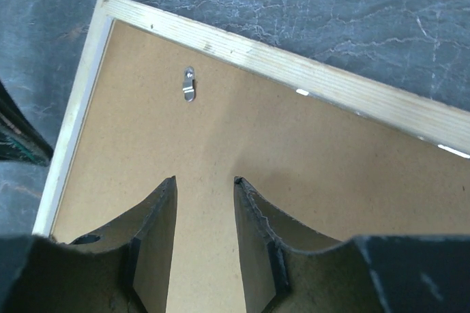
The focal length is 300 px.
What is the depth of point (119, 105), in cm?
22.9
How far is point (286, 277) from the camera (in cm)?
5.1
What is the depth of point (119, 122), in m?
0.229
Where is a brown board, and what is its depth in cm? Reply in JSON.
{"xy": [361, 180], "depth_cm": 15.2}
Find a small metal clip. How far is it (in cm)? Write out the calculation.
Position in the image: (190, 73)
Edge pixels: (188, 67), (188, 101)
Apparent size = 101 − 67 = 34 px
Physical size ≈ 2.3 cm
Depth = focal length × physical size / apparent size = 300 × 2.3 / 34 = 20.3 cm
